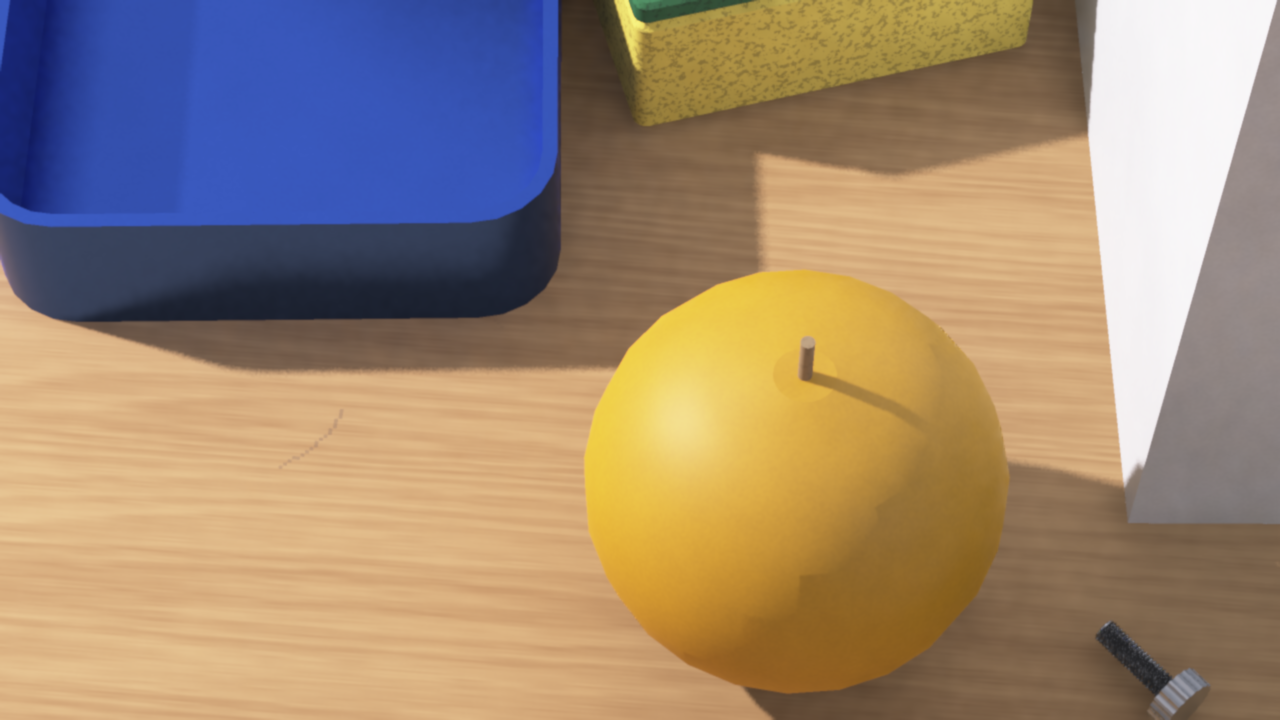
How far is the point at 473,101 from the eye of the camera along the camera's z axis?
2.015ft

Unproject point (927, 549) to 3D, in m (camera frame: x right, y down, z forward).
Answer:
(0.049, 0.032, 0.496)

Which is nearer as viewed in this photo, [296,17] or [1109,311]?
[1109,311]

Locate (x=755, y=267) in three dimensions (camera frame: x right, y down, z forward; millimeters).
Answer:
(24, -19, 595)

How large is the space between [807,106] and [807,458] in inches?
5.75

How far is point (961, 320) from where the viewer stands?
58.8cm

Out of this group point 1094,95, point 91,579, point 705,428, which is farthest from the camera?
point 1094,95

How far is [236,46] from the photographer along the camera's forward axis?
0.622 m

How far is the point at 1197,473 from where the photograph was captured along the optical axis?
546mm

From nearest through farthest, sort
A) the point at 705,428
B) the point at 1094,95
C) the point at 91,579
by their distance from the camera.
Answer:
the point at 705,428, the point at 91,579, the point at 1094,95

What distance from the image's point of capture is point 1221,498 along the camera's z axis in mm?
554

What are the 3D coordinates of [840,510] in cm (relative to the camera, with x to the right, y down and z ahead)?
(3.4, 2.5, 48.9)

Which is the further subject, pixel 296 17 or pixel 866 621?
pixel 296 17

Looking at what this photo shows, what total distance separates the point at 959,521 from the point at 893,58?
0.147 meters

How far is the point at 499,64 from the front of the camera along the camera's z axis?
2.033ft

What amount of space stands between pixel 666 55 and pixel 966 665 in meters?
0.141

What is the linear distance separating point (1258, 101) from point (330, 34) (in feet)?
0.782

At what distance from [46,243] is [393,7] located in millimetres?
104

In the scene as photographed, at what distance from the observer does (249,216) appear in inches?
22.08

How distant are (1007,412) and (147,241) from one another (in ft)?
0.564

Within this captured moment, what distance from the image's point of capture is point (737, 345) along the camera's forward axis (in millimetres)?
502

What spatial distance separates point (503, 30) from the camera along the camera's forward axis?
2.050 feet

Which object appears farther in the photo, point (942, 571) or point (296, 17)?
point (296, 17)
